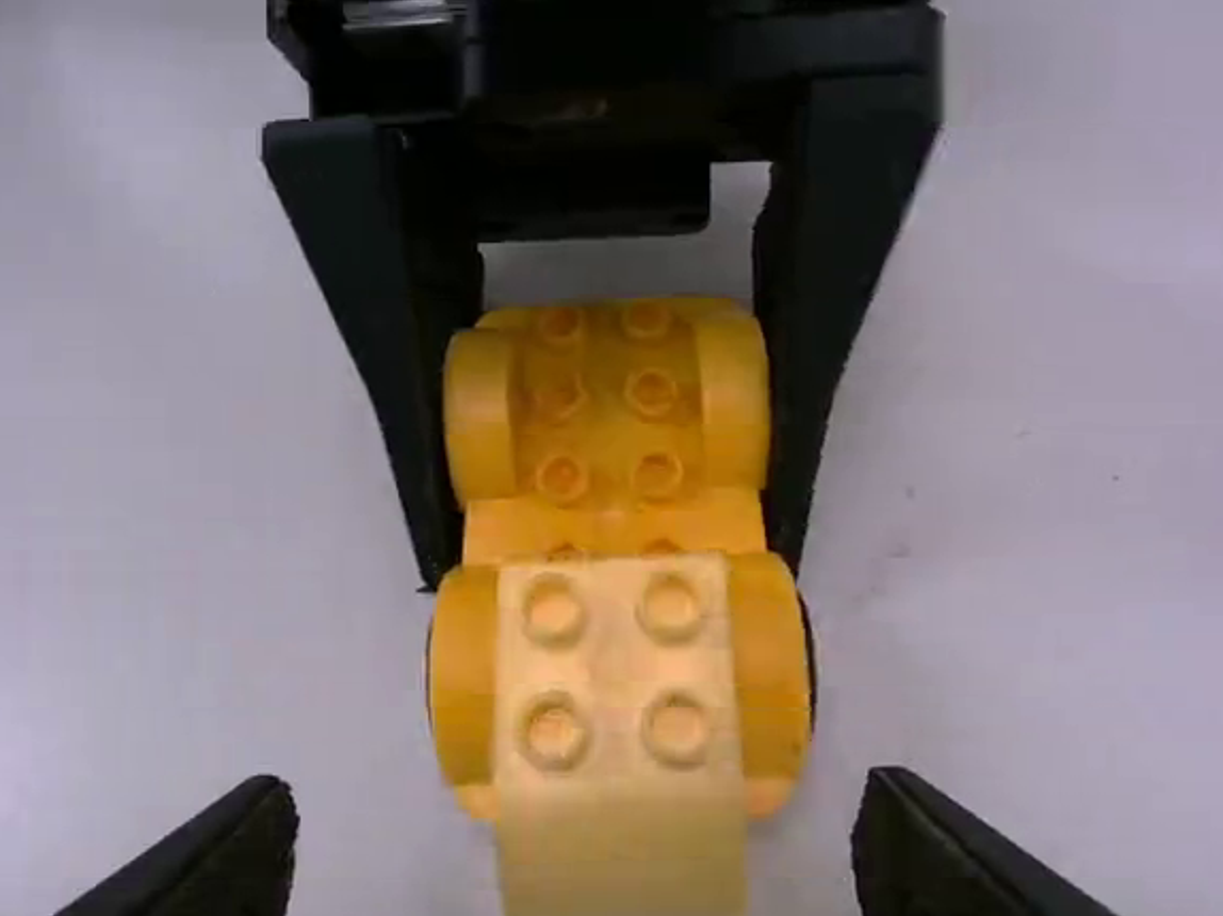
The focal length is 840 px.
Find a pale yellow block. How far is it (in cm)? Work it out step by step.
Location: (618, 774)
Endpoints: (493, 750), (738, 734)
Apparent span = sqrt((738 - 493)^2 + (750 - 734)^2) = 246 px
Actual span ≈ 3.2 cm
Depth = focal length * actual span / apparent span = 840 * 3.2 / 246 = 10.9 cm
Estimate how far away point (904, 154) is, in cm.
11.2
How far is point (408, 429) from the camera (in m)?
0.14
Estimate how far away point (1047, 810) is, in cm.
13.6
